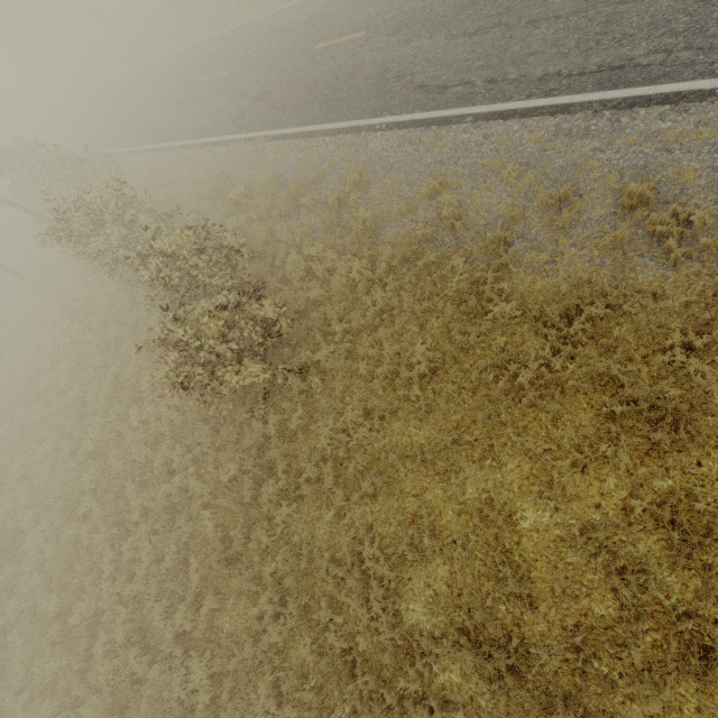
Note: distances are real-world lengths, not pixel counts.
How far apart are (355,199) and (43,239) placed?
42.0ft

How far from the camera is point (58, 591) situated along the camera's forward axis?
30.2 feet

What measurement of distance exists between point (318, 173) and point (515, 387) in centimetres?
804

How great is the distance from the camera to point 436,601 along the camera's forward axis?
18.1 ft

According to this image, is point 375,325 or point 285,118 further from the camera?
point 285,118

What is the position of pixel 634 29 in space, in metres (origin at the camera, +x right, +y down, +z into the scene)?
(5.36, -6.40, 6.98)

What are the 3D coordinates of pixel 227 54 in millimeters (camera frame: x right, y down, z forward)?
(-6116, -14132, 16656)

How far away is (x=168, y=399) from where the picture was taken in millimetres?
9484

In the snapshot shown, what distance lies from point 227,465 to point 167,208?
1047cm

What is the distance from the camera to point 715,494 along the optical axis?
455cm

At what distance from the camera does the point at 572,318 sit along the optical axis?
19.7 feet

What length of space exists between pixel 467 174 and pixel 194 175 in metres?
11.3

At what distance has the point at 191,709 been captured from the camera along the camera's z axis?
263 inches

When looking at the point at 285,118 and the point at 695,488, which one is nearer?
the point at 695,488

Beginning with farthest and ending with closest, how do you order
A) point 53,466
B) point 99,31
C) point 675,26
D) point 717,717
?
1. point 99,31
2. point 53,466
3. point 675,26
4. point 717,717

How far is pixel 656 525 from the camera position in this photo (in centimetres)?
470

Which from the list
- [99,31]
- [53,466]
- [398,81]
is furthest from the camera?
[99,31]

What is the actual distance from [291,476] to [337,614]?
2480mm

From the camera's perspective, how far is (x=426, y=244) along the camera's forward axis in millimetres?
7863

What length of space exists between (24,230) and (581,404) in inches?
1181

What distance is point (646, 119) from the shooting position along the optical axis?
6.46 m

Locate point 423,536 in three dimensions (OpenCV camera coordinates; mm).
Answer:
(1061, 2924, 5902)

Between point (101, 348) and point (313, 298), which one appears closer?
point (313, 298)
